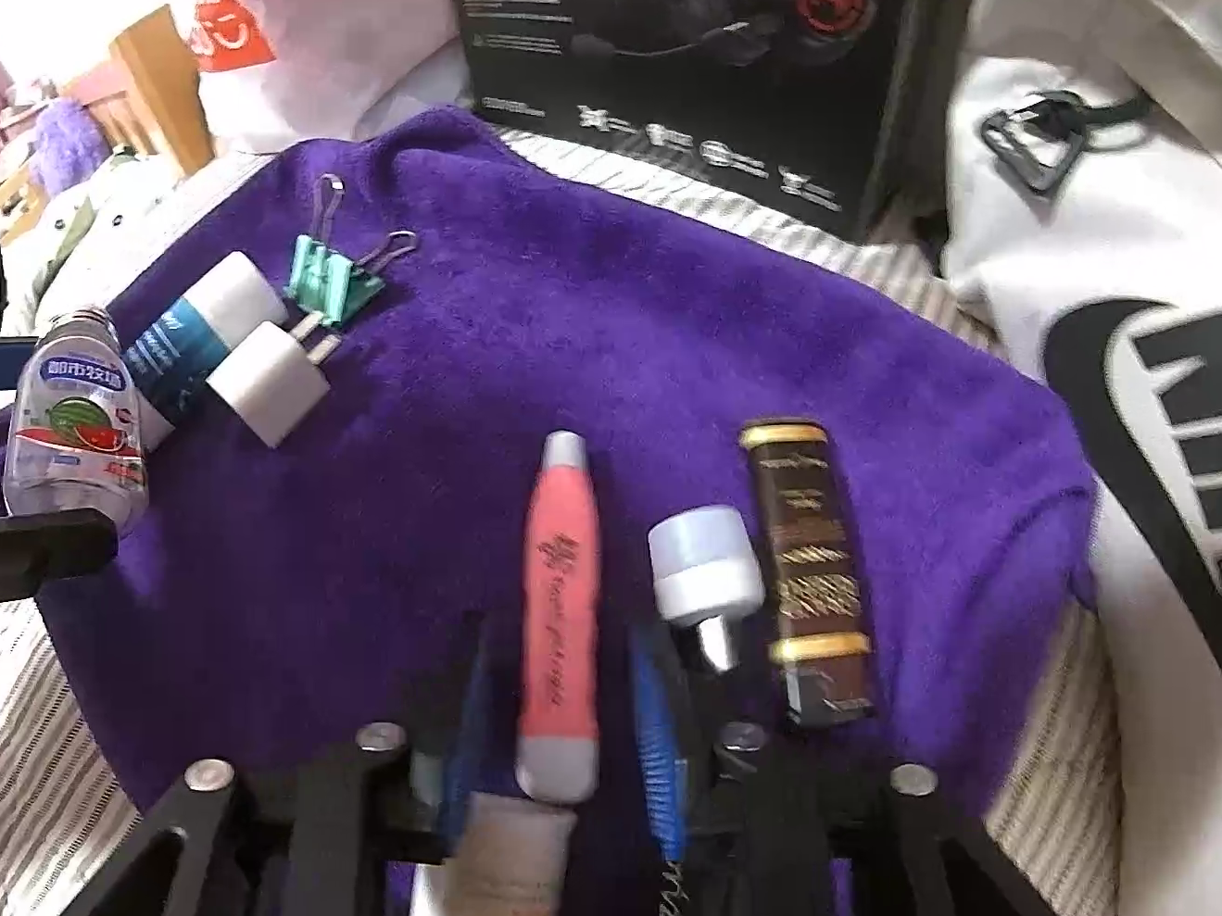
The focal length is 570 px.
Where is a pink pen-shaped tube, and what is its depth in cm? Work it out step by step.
Location: (561, 605)
Edges: (523, 617), (597, 620)
Apparent span = sqrt((597 - 523)^2 + (620 - 617)^2) = 74 px
True span: about 1.6 cm
Depth = focal length * true span / apparent span = 570 * 1.6 / 74 = 12.3 cm
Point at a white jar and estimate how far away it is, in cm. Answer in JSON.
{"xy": [495, 883], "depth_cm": 8.3}
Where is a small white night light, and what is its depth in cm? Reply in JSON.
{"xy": [705, 563], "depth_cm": 11.4}
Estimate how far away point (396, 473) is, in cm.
16.0
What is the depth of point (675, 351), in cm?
16.6
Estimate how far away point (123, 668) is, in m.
0.137
